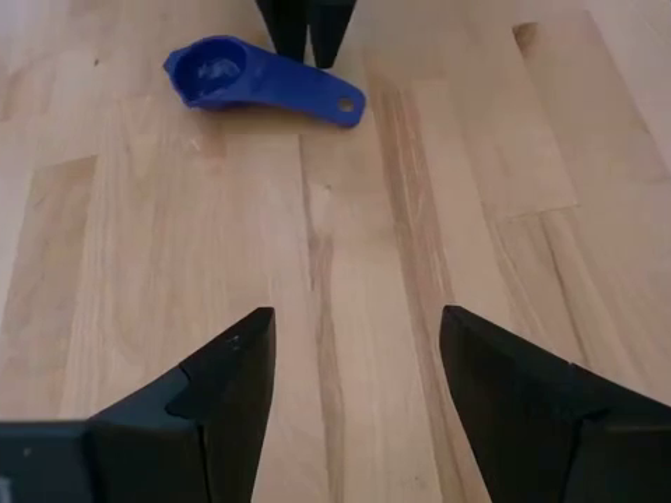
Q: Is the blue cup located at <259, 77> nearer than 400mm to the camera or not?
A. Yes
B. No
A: A. Yes
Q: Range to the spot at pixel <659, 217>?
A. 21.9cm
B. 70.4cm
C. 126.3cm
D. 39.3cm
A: A. 21.9cm
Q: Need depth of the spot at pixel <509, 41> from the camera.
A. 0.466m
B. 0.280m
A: B. 0.280m
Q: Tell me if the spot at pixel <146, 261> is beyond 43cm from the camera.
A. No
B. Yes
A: A. No
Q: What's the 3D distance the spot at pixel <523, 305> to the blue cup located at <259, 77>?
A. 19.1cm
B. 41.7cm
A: A. 19.1cm
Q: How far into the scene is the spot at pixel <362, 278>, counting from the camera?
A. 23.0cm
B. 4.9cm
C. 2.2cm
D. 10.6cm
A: A. 23.0cm
